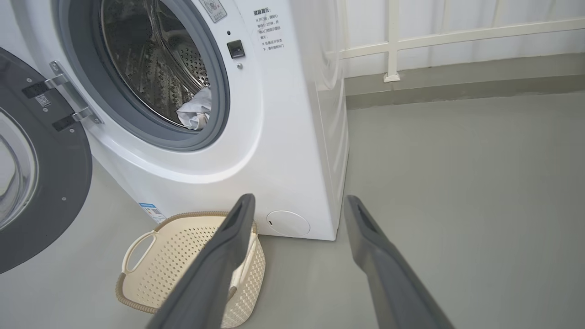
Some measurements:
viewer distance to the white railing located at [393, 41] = 34.3 inches
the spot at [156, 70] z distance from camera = 23.2 inches
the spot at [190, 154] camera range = 18.4 inches
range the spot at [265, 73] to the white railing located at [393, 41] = 31.7 inches
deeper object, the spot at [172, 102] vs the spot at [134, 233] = the spot at [134, 233]
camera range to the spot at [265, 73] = 11.8 inches
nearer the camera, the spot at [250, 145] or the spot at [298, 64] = the spot at [298, 64]
